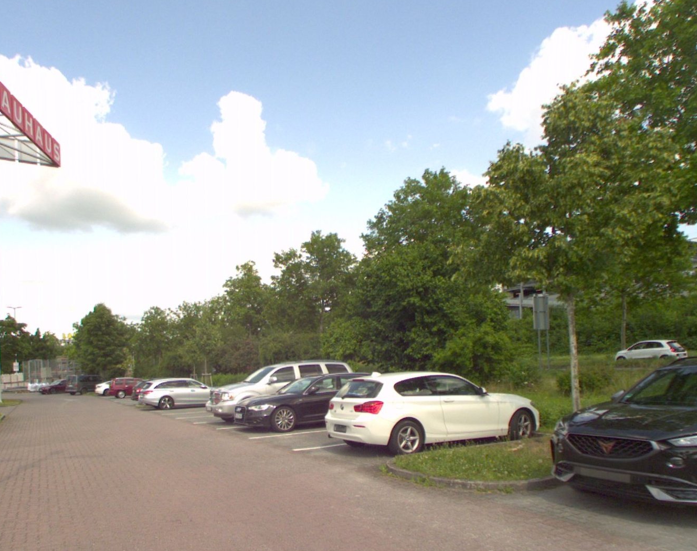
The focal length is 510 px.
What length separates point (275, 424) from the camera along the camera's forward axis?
12395 millimetres

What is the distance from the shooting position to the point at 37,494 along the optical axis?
5.90m

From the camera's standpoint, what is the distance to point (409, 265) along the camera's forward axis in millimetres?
21401

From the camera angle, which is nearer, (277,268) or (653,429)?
(653,429)

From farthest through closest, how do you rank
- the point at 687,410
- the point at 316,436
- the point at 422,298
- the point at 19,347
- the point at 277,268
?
1. the point at 277,268
2. the point at 19,347
3. the point at 422,298
4. the point at 316,436
5. the point at 687,410

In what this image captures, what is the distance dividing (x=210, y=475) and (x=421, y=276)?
14.7 metres

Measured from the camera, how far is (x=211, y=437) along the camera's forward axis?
11.7m

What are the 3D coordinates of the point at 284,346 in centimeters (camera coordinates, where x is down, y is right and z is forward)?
(436, -410, 3174)

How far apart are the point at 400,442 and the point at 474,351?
11.5 meters

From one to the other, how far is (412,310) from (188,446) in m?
12.4

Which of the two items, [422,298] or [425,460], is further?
[422,298]

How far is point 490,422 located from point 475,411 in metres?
0.45

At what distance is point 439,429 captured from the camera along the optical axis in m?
9.04

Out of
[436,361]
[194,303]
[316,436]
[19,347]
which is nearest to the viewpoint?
[316,436]

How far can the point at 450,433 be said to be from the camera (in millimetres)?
9148

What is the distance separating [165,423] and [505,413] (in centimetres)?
1096

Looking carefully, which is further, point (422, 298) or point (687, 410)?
point (422, 298)

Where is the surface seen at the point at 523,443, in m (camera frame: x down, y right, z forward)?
(2.85, 2.93, 8.95)

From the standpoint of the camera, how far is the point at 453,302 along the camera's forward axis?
797 inches

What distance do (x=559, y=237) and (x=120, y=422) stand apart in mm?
14776

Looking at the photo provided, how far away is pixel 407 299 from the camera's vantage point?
791 inches

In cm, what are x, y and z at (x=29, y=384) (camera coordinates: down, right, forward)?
(1343, -4170, 5952)

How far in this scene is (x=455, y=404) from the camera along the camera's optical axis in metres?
9.30
